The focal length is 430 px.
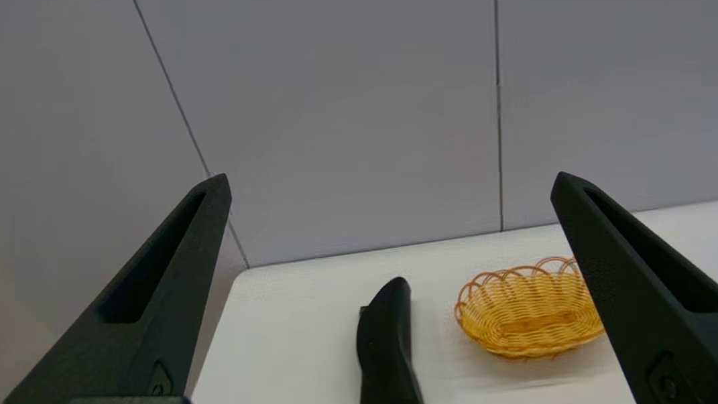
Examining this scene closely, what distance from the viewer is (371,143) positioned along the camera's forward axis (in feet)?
1.90

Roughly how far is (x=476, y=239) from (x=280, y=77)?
1.184 feet

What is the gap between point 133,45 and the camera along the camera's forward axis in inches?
20.31

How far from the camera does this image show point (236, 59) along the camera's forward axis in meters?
0.52

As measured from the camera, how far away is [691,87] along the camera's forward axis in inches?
20.79

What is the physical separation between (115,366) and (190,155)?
1.872 feet

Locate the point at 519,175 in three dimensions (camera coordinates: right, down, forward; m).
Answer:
(0.225, -0.036, 0.600)

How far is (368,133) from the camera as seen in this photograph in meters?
0.57

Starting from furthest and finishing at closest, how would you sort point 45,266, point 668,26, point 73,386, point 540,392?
point 45,266 > point 668,26 > point 540,392 > point 73,386

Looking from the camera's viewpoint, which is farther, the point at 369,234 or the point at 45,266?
the point at 45,266

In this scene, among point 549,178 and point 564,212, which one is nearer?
point 564,212

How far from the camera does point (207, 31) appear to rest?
505 millimetres

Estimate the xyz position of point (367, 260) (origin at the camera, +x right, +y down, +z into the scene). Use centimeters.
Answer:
(1.3, 8.8, 65.5)

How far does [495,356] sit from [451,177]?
244 millimetres

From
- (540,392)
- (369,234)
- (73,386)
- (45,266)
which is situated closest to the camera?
(73,386)

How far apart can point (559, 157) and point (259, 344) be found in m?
0.47

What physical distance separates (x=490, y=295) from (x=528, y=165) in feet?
0.64

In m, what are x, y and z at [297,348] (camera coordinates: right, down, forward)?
(-0.077, 0.183, 0.539)

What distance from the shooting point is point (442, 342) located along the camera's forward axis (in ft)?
1.65

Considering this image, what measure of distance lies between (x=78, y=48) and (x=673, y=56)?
71.2 cm

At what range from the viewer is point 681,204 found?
61.6 cm

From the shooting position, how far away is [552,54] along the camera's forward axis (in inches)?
20.11

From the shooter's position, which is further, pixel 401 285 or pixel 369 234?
pixel 369 234
